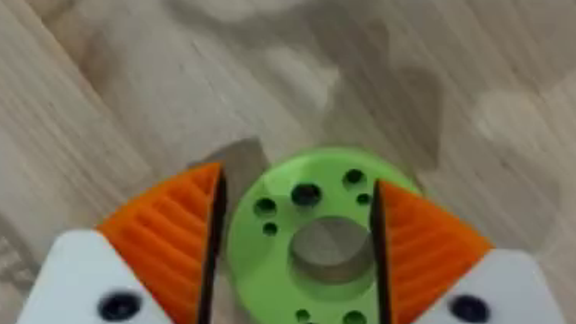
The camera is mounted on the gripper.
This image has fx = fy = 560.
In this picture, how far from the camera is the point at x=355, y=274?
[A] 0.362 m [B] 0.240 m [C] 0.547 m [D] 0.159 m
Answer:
[B]
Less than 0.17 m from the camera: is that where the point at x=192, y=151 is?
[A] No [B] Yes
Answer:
[A]
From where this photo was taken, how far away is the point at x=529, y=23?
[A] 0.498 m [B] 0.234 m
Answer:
[B]
